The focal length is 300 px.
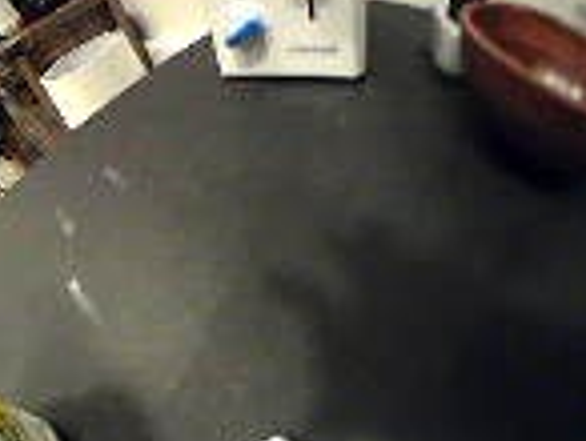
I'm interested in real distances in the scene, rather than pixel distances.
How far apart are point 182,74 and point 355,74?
0.217 m

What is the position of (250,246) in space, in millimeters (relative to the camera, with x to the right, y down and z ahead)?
(-28, 18, 202)

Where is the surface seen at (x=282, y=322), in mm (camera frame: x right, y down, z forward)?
(-4, 60, 173)

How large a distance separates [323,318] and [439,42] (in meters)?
0.287

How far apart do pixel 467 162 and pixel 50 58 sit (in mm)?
1099

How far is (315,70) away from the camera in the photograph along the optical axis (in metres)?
0.289

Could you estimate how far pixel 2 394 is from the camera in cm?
13.7

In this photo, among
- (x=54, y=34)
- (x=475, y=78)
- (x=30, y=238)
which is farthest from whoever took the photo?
(x=54, y=34)

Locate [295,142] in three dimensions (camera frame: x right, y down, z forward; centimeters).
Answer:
(0.3, -6.7, 25.5)

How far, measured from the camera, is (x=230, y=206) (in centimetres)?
22.2

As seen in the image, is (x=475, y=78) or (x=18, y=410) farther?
(x=475, y=78)

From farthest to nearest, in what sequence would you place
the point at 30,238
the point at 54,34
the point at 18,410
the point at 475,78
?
1. the point at 54,34
2. the point at 30,238
3. the point at 475,78
4. the point at 18,410

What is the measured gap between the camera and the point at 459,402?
0.140 meters

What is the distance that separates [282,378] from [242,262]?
0.255 ft

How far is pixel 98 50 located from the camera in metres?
0.713

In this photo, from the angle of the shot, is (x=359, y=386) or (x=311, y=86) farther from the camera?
(x=311, y=86)

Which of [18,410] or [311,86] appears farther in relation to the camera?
[311,86]

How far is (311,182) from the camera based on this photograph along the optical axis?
0.229m

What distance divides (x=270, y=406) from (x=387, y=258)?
4.39 inches

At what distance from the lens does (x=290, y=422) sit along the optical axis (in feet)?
0.461

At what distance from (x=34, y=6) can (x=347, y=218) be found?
124.6 centimetres

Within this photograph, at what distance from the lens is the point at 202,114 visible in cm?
29.0

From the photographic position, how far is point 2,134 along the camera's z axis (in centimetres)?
167.6
